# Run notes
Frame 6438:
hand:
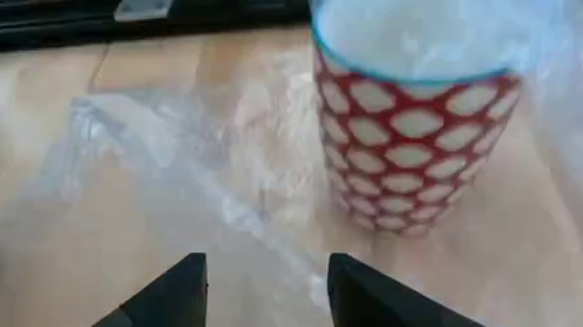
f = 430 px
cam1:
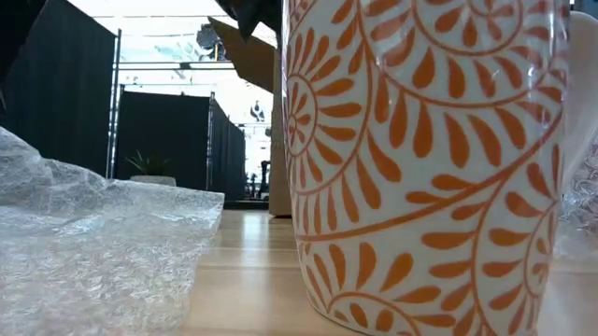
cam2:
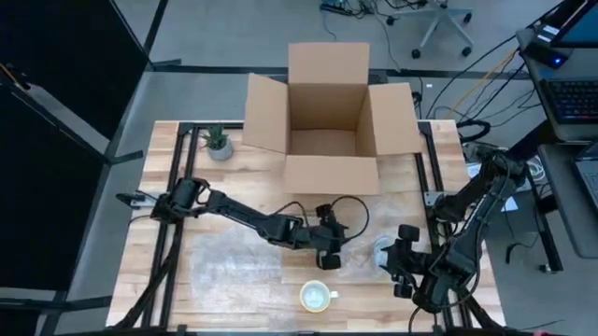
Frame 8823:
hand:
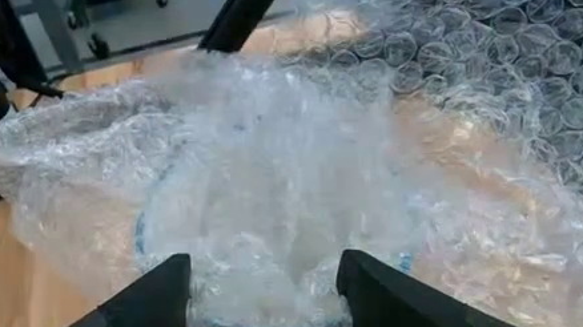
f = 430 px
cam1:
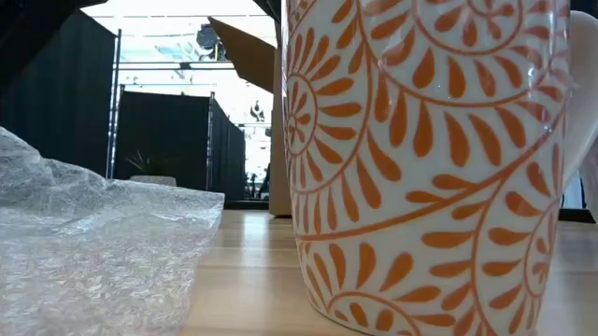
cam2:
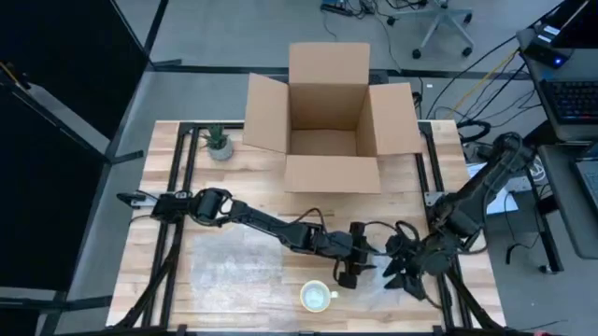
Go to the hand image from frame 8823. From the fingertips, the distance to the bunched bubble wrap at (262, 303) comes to 0.3in.
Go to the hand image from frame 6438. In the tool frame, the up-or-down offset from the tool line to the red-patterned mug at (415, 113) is 1.2in up.
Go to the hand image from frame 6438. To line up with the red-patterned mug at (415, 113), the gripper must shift right.
